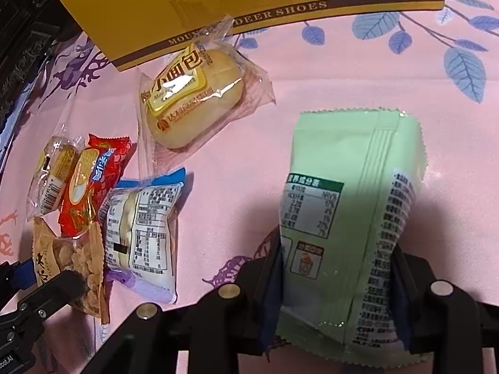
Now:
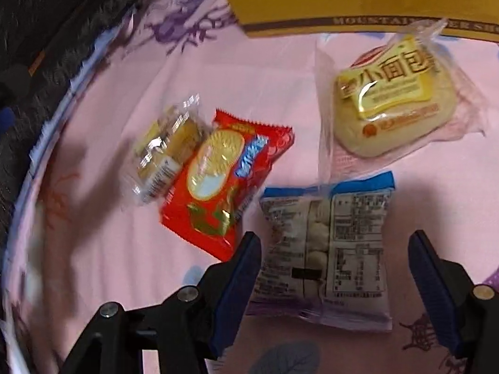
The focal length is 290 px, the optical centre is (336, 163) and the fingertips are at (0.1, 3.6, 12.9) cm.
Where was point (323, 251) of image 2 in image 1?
[130, 231]
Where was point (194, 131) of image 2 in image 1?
[68, 154]
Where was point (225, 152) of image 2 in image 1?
[88, 166]
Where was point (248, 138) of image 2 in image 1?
[101, 152]
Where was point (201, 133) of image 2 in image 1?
[74, 154]
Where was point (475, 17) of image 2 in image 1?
[272, 4]
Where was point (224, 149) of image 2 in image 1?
[88, 163]
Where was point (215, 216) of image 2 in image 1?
[84, 215]
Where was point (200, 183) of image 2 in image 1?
[74, 192]
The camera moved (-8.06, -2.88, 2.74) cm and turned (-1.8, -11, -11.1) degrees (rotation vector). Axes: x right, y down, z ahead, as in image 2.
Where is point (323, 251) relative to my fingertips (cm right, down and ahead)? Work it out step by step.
Same point in image 1: (130, 231)
Lens distortion: too large to triangulate
Estimated depth: about 12.5 cm
Right of the camera = (x - centre x) * depth / focal length = (323 - 336) * 12.5 / 290 = -0.6 cm
Down from the camera = (y - centre y) * depth / focal length = (251 - 163) * 12.5 / 290 = 3.8 cm
From the fingertips = (right, down, depth) - fingertips = (-0.6, 3.8, 12.5) - (0.1, 3.6, 12.9) = (-0.7, 0.2, -0.4) cm
Between the fingers? yes
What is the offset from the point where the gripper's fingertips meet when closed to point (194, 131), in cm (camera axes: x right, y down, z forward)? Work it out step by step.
Same point in image 1: (68, 154)
Lens distortion: too large to triangulate
Estimated depth: about 15.3 cm
Right of the camera: about -8.3 cm
Down from the camera: about -1.8 cm
From the fingertips = (right, down, depth) - fingertips = (-8.3, -1.8, 15.3) - (0.1, 3.6, 12.9) = (-8.4, -5.4, 2.4) cm
Between the fingers? no
